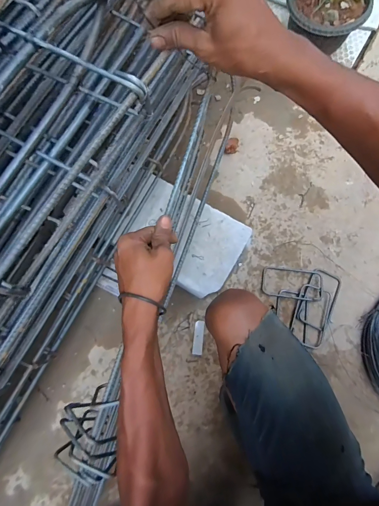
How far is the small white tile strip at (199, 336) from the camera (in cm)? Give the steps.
Endpoints: (200, 320), (196, 356)
True size ≈ 8.6 cm
Size in the image = √((200 - 196)² + (356 - 320)²) = 36 px
Focal length ≈ 290 px
Depth = focal length × true size / size in the image = 290 × 8.6 / 36 = 69.3 cm
